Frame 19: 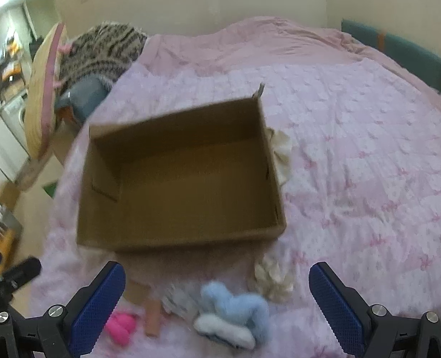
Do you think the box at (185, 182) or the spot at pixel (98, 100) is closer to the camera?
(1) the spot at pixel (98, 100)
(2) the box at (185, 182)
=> 2
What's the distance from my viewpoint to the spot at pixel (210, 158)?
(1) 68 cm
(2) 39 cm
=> 2
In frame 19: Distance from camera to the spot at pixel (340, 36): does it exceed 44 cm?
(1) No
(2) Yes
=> 2
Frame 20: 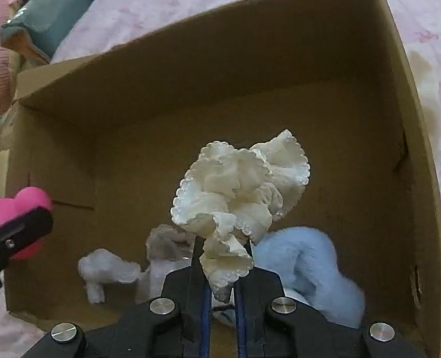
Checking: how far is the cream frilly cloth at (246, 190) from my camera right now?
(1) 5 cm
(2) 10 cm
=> 2
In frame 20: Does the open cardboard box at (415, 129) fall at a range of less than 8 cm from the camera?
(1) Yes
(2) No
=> 2
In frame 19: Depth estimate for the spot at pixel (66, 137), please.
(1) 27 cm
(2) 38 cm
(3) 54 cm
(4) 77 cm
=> 4
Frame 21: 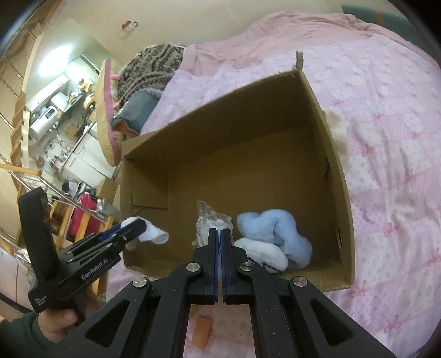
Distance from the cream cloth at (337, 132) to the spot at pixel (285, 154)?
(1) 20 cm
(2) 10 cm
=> 2
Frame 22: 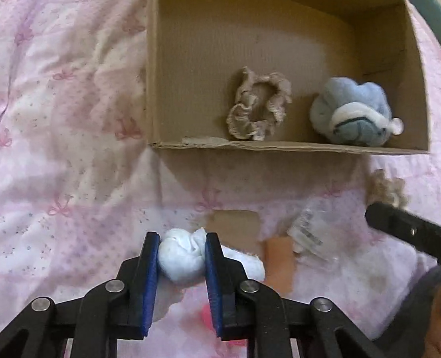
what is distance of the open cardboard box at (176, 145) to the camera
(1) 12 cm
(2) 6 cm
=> 1
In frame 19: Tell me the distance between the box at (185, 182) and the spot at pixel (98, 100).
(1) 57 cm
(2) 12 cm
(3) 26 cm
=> 1
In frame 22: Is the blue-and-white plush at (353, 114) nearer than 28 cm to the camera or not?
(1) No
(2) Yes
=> 2
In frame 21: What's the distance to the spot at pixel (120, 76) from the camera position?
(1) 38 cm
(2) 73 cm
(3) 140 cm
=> 2
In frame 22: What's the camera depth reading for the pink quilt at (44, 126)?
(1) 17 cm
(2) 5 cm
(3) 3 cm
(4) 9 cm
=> 1
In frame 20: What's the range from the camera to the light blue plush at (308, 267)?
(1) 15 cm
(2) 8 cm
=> 1
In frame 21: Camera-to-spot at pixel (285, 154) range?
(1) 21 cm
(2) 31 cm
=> 1
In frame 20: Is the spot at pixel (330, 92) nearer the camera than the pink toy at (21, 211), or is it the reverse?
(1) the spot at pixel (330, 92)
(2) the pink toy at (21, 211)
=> 2
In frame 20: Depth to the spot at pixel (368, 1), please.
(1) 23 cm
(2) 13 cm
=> 2
